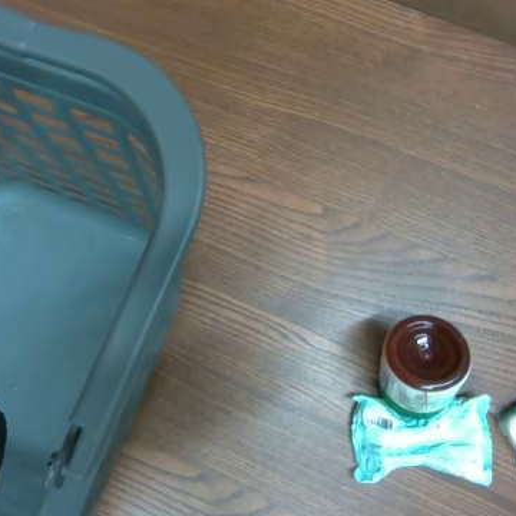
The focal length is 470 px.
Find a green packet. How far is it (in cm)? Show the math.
Position in the image: (442, 442)
Edge pixels: (353, 439), (490, 440)
Size in pixels = √((490 − 353)² + (440 − 439)²) = 137 px
Actual size ≈ 11.9 cm
Depth = focal length × actual size ÷ size in pixels = 470 × 11.9 ÷ 137 = 40.8 cm
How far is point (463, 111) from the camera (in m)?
0.495
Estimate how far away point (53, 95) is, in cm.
23.1
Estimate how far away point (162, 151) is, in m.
0.195
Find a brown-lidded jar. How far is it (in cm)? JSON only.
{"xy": [426, 349], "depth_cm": 36.8}
